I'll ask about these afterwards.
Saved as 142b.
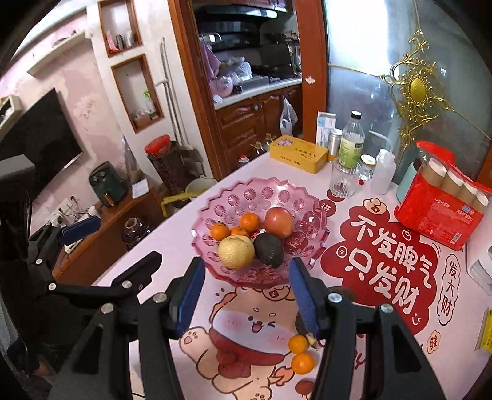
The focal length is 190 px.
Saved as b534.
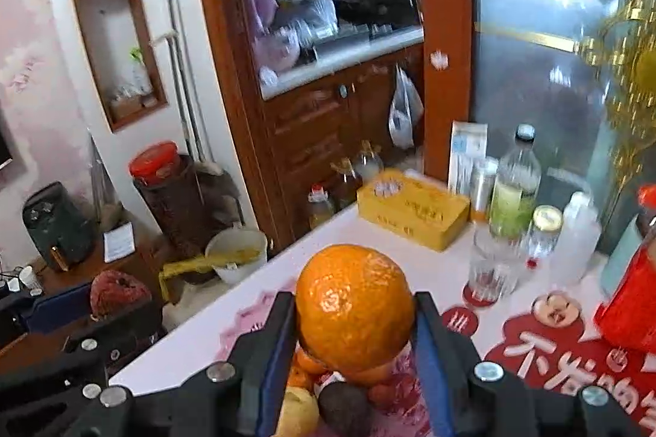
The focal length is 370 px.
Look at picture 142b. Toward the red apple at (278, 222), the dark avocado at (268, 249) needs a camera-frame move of 25mm right, 48mm up and 38mm forward.
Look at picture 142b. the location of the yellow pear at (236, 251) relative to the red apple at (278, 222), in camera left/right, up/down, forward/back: 83mm left, 47mm down and 60mm back
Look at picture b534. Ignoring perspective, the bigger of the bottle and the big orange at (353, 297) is the bottle.
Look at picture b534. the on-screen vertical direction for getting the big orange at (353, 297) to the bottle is up
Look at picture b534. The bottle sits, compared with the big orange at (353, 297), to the right in the photo.
